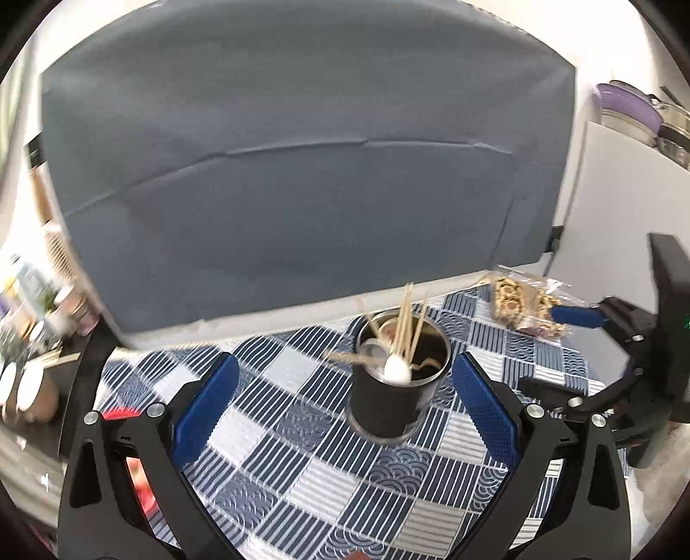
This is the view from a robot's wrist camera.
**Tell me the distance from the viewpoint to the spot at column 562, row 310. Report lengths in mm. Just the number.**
183

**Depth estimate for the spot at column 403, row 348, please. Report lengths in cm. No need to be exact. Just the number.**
29

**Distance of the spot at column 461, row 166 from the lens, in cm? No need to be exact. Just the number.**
43

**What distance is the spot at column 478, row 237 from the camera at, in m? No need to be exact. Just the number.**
0.54

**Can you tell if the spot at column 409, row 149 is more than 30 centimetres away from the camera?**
yes

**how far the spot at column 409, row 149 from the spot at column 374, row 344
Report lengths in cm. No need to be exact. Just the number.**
31

